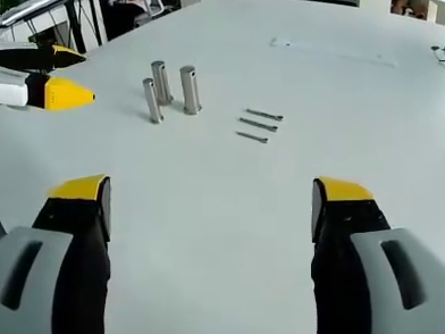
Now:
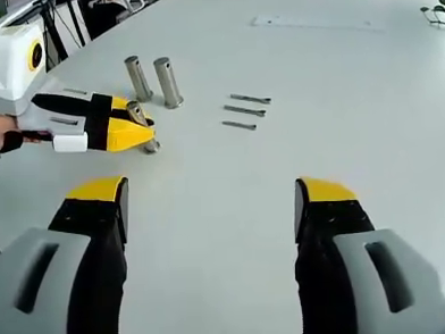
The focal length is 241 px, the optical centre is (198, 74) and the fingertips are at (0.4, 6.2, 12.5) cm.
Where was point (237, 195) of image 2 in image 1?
[246, 200]
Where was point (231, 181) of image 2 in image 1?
[241, 186]
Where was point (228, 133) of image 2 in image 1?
[242, 144]
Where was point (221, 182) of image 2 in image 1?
[233, 187]
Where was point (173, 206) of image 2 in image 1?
[185, 206]
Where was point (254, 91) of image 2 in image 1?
[268, 108]
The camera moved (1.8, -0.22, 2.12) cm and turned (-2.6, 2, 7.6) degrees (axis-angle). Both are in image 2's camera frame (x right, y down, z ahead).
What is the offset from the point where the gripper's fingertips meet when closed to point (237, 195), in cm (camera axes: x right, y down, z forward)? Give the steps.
Same point in image 1: (246, 200)
Lens distortion: too large to triangulate
Estimated depth: about 18.4 cm
Right of the camera: about 3.3 cm
Down from the camera: about 10.3 cm
Offset = (right, down, depth) - fingertips = (3.3, 10.3, 18.4) - (0.4, 6.2, 12.5) = (2.9, 4.1, 5.9) cm
Between the fingers? no
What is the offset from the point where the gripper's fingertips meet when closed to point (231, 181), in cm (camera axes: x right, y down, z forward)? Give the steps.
Same point in image 1: (241, 186)
Lens distortion: too large to triangulate
Estimated depth: about 19.8 cm
Right of the camera: about 2.9 cm
Down from the camera: about 9.5 cm
Offset = (right, down, depth) - fingertips = (2.9, 9.5, 19.8) - (0.4, 6.2, 12.5) = (2.5, 3.3, 7.3) cm
Between the fingers? no
